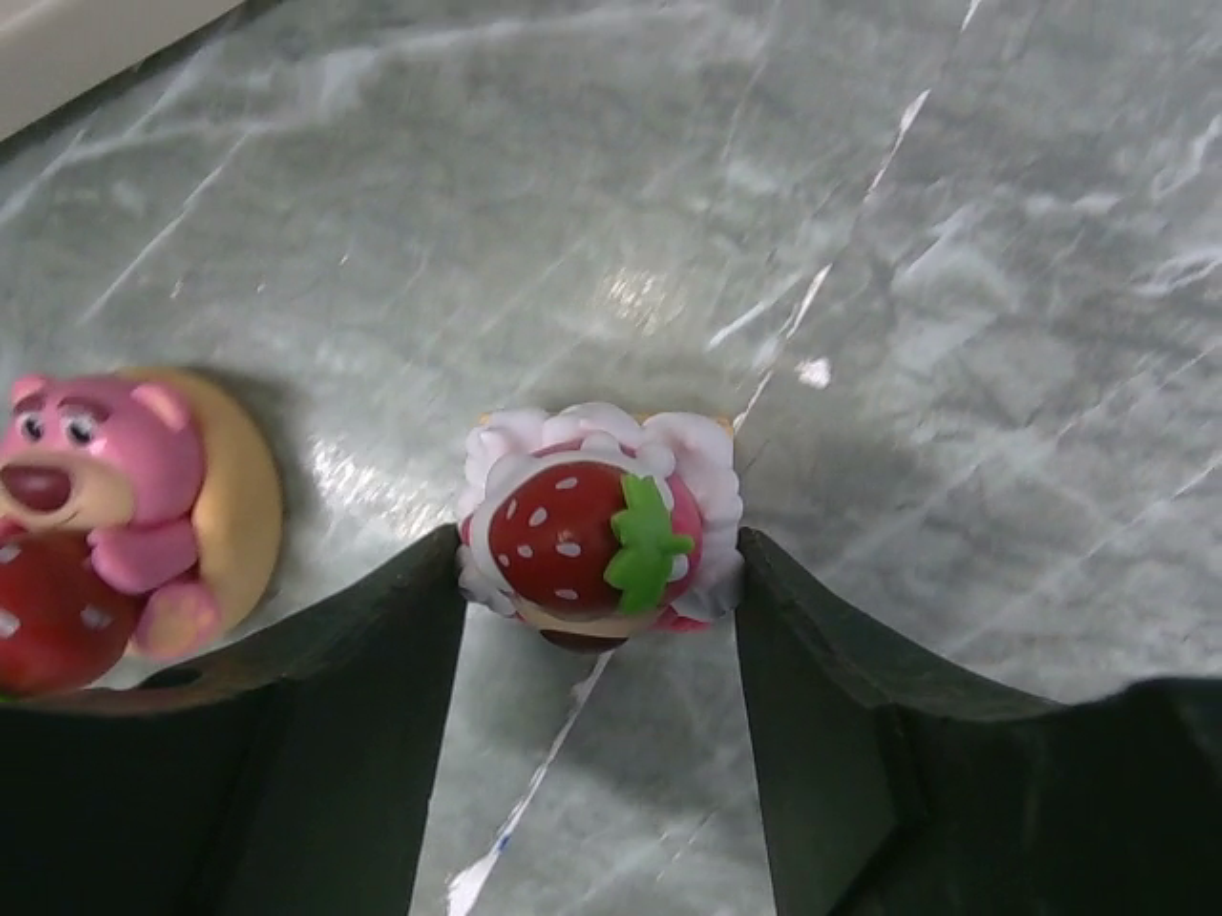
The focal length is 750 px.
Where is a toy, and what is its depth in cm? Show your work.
Location: (142, 458)
Edge pixels: (35, 376), (256, 601)
Size in the image = √((256 − 35)² + (601 − 376)²) = 315 px
True size ≈ 6.1 cm
Depth = focal length × true size / size in the image = 750 × 6.1 / 315 = 14.5 cm
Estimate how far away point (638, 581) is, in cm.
11.1
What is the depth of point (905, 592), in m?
0.158
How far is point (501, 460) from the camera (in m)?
0.130
